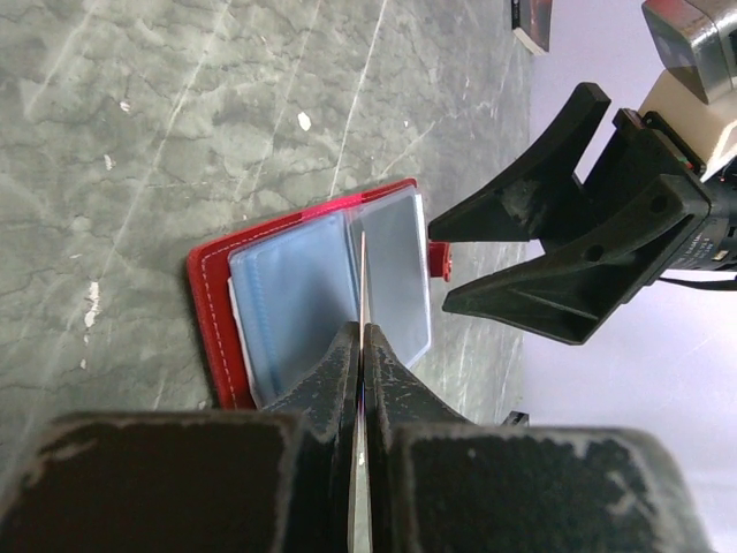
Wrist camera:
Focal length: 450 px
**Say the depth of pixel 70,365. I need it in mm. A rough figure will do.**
104

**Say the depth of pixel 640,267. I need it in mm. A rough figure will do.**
209

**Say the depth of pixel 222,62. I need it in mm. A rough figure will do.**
140

